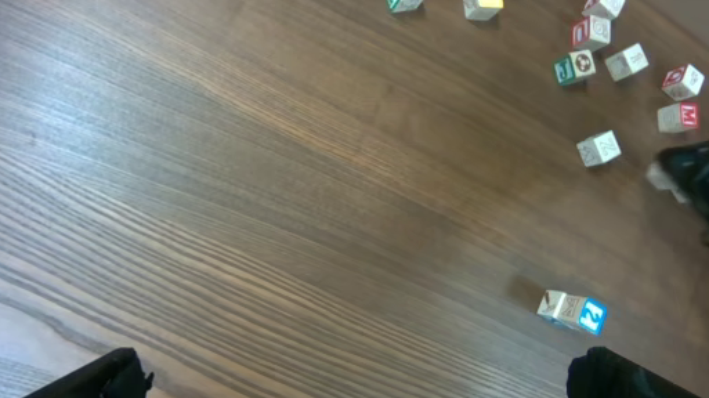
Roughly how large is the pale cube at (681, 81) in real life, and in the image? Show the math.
Physical size ≈ 4.3 cm
Endpoints: (671, 70), (695, 95)
Size in the image = sqrt((695 - 671)^2 + (95 - 70)^2) = 35 px
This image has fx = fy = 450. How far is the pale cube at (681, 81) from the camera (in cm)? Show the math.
Depth = focal length * physical size / size in the image = 450 * 4.3 / 35 = 55.3 cm
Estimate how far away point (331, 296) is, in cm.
43.7
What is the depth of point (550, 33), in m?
0.541
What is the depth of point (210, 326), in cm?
40.4
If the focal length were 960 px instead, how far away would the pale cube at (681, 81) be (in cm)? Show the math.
Depth = focal length * physical size / size in the image = 960 * 4.3 / 35 = 117.9 cm
